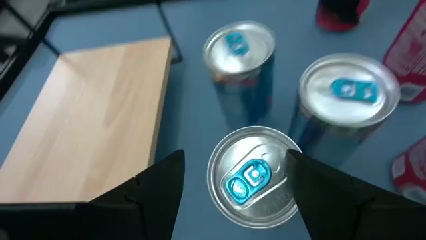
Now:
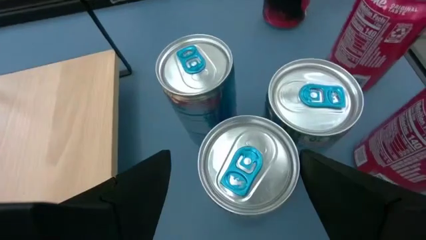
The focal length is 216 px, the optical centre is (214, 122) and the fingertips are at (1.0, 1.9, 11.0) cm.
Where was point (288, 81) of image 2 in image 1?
[323, 73]
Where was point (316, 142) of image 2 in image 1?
[343, 133]
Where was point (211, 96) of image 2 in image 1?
[248, 77]
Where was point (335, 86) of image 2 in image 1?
[369, 82]
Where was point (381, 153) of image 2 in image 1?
[421, 164]
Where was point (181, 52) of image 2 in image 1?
[228, 36]
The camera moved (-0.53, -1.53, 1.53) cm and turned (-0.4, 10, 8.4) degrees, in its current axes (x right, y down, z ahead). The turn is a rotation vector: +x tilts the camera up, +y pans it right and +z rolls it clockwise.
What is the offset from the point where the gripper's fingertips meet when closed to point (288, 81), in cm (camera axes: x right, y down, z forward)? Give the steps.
Same point in image 1: (323, 73)
Lens distortion: small
Without the rotation = (323, 73) rotated by (0.4, -10, -8.4) degrees = (272, 63)
Disparity in y = 63 - 81 = -18 px
Pixels from centre = 63 - 122 = -59 px
Depth = (focal length * move down - pixels from centre * move ahead) / disparity = (216 * (-1.53) - (-59) * 1.53) / (-18) = (-330.48 - (-90.27)) / (-18) = -240.21 / (-18) = 13.3 cm
Right of the camera = (x - centre x) * depth / focal length = (288 - 214) * 13.3 / 216 = 4.6 cm
Down from the camera = (y - centre y) * depth / focal length = (81 - 122) * 13.3 / 216 = -2.5 cm
From the fingertips = (right, down, depth) - fingertips = (4.6, -2.5, 13.3) - (1.0, 1.9, 11.0) = (3.6, -4.4, 2.3) cm
Would closing now pinch that exact spot? no
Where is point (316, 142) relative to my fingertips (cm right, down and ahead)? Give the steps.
Same point in image 1: (343, 133)
Lens distortion: small
Without the rotation = (343, 133) rotated by (0.4, -10, -8.4) degrees = (296, 116)
Disparity in y = 116 - 142 = -26 px
Pixels from centre = 116 - 122 = -6 px
Depth = (focal length * move down - pixels from centre * move ahead) / disparity = (216 * (-1.53) - (-6) * 1.53) / (-26) = (-330.48 - (-9.18)) / (-26) = -321.3 / (-26) = 12.4 cm
Right of the camera = (x - centre x) * depth / focal length = (316 - 214) * 12.4 / 216 = 5.9 cm
Down from the camera = (y - centre y) * depth / focal length = (142 - 122) * 12.4 / 216 = 1.1 cm
From the fingertips = (right, down, depth) - fingertips = (5.9, 1.1, 12.4) - (1.0, 1.9, 11.0) = (4.9, -0.8, 1.4) cm
Would closing now pinch that exact spot? no
